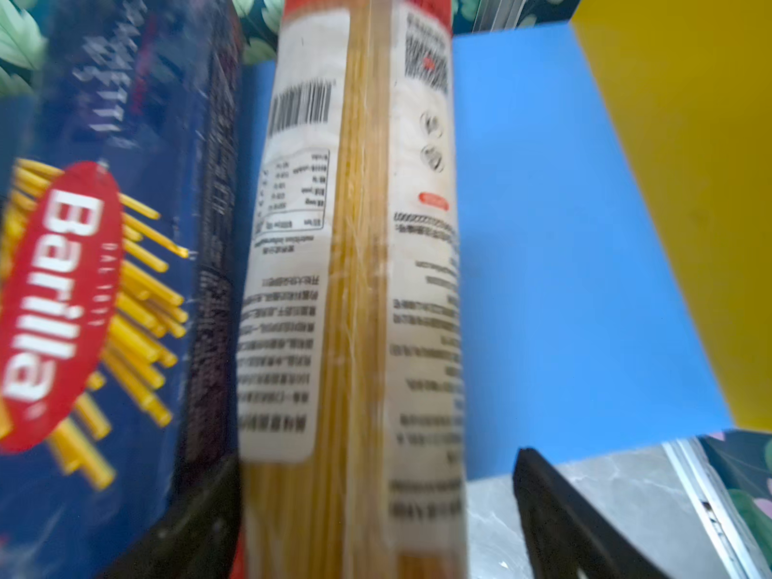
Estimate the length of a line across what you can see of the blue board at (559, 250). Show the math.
True size ≈ 19.4 cm
Endpoints: (515, 31), (601, 453)
Size in pixels = √((601 - 515)² + (453 - 31)²) = 431 px
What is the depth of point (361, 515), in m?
0.081
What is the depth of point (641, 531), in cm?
24.0
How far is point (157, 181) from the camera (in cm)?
11.3
